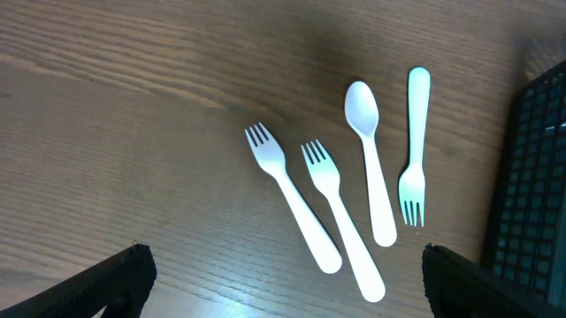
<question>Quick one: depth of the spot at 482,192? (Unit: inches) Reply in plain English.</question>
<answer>The camera is 11.1 inches from the spot at 482,192.</answer>
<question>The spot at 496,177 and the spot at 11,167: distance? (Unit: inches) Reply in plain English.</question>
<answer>About 18.8 inches, straight-line.</answer>
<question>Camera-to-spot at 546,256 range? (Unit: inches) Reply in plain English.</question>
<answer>8.1 inches, roughly.</answer>
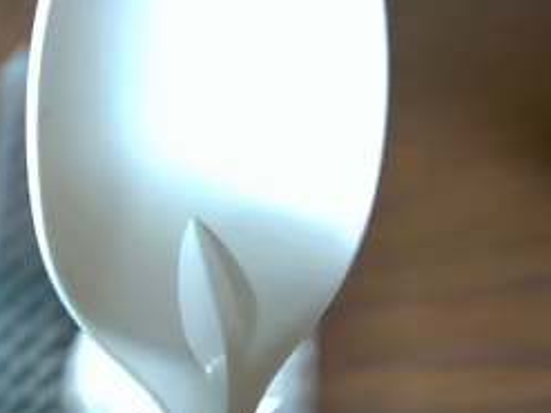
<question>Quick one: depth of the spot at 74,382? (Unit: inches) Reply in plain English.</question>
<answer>The camera is 12.4 inches from the spot at 74,382.</answer>
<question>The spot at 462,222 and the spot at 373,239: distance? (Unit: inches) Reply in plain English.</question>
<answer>About 1.5 inches, straight-line.</answer>
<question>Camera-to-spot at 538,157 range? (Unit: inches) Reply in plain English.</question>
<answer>12.4 inches, roughly.</answer>
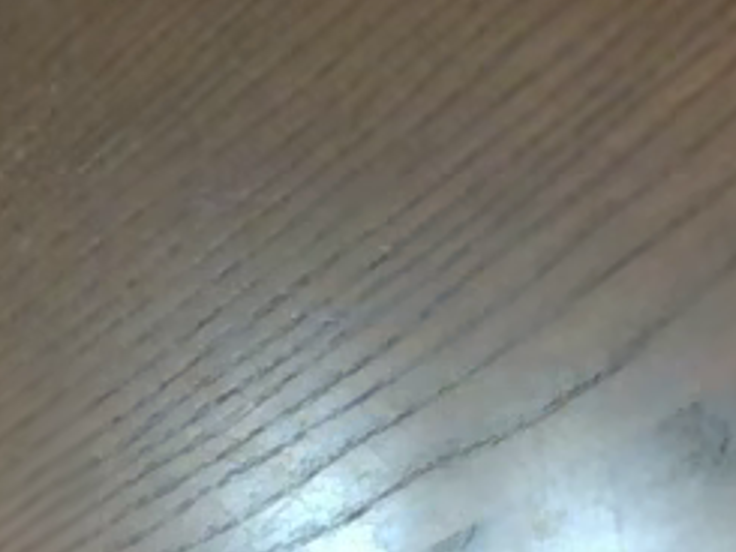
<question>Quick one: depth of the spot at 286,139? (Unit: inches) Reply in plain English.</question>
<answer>The camera is 7.7 inches from the spot at 286,139.</answer>
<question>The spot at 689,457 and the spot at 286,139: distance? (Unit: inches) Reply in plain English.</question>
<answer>About 4.4 inches, straight-line.</answer>
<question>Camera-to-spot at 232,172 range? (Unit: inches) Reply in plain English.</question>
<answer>7.8 inches, roughly.</answer>
